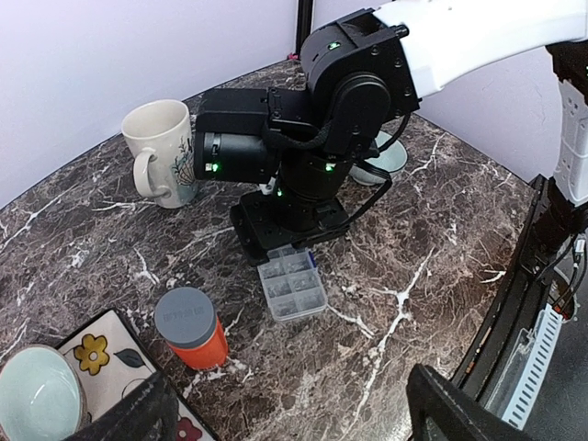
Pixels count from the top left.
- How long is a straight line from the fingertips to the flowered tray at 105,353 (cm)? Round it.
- 31 centimeters.
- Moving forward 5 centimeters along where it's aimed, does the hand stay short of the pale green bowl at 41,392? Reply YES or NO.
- YES.
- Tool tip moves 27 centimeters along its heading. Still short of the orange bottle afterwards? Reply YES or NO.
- NO.
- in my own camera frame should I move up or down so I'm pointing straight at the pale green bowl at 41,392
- Down.
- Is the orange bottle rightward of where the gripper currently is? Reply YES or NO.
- NO.
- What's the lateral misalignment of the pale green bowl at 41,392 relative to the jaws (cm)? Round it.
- 27 centimeters to the left.
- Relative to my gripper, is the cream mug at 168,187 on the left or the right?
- Left.
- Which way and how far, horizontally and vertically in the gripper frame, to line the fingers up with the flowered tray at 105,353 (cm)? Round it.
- 21 centimeters to the left, 17 centimeters down.
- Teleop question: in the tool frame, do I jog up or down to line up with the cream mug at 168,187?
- Down.
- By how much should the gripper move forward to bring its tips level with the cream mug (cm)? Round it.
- 33 centimeters.
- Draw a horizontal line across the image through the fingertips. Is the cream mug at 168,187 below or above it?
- Above.
